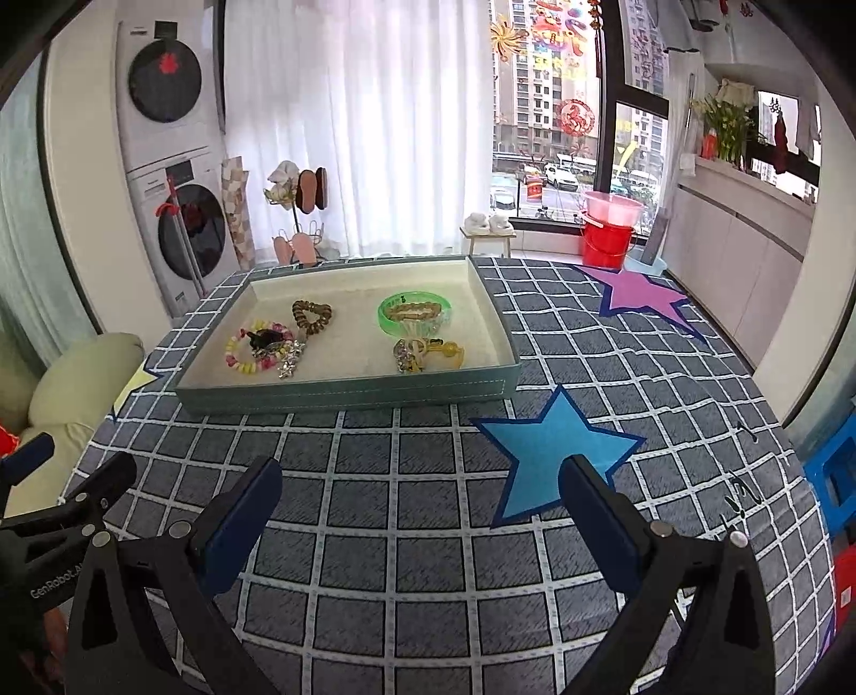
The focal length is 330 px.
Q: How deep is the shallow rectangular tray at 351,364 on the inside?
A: Roughly 3.1 centimeters.
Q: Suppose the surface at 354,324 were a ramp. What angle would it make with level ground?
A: Roughly 1 deg.
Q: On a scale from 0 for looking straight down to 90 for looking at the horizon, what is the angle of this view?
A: Roughly 52 deg.
